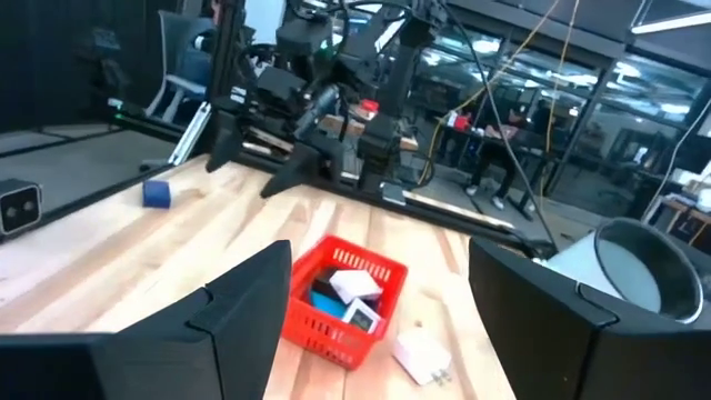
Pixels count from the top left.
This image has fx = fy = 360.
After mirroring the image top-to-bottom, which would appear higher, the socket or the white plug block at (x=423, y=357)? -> the white plug block
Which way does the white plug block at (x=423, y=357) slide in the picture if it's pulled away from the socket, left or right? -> right
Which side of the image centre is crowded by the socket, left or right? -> left
